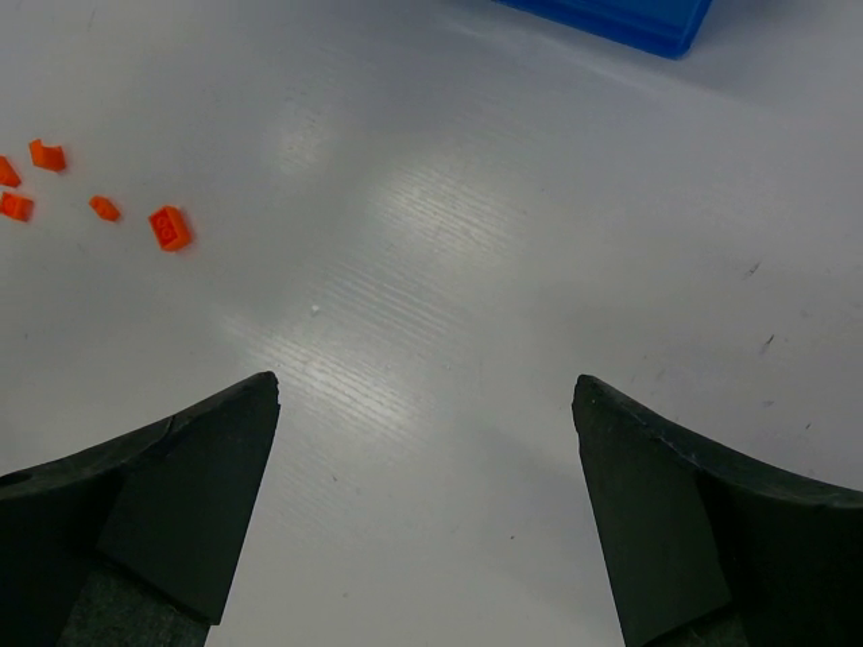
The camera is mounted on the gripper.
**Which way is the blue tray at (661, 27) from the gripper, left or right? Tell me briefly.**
My answer: right.

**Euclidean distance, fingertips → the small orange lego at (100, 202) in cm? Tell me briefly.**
31.0 centimeters away.

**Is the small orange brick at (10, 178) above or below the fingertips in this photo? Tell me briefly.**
The small orange brick at (10, 178) appears above the fingertips in the photo.

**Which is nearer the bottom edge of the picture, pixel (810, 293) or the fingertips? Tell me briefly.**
The fingertips are nearer the bottom of the picture than pixel (810, 293).

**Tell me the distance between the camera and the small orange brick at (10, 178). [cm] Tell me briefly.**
Roughly 36.5 centimeters.

